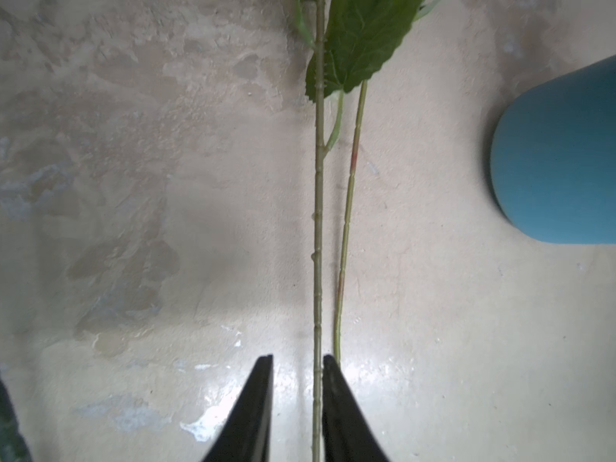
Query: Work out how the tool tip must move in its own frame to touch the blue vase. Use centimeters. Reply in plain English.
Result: It's 14.3cm right, 6.0cm up and 6.4cm forward.
